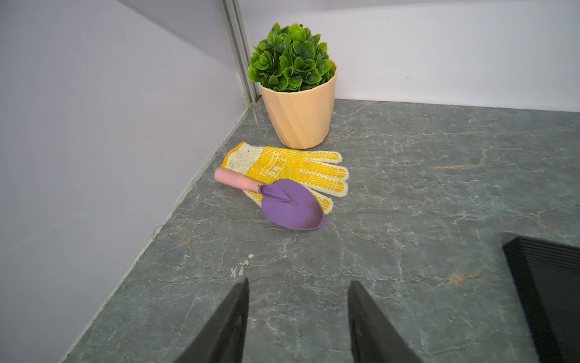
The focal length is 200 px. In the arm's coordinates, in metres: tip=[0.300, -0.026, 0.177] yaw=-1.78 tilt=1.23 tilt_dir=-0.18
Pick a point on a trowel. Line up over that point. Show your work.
Trowel: at (291, 204)
Going straight down, the gripper lands at: (306, 347)
Offset right in the picture ≈ -0.011 m
Offset up in the picture ≈ 0.154 m
Picture right, in the arm's axes = (cos(yaw), sin(yaw)) = (cos(-1.78), sin(-1.78)) = (-0.208, -0.978)
Picture up, in the arm's axes = (-sin(yaw), cos(yaw)) = (0.978, -0.208)
Move = offset right * picture right + offset up * picture up = -0.011 * (-0.208, -0.978) + 0.154 * (0.978, -0.208) = (0.153, -0.021) m
Target = tip + move = (0.300, -0.026) + (0.153, -0.021) = (0.453, -0.047) m
Length of the move = sqrt(0.153^2 + (-0.021)^2) = 0.154 m
Lined up already (within 0.02 m)? 0.154 >= 0.02, so no
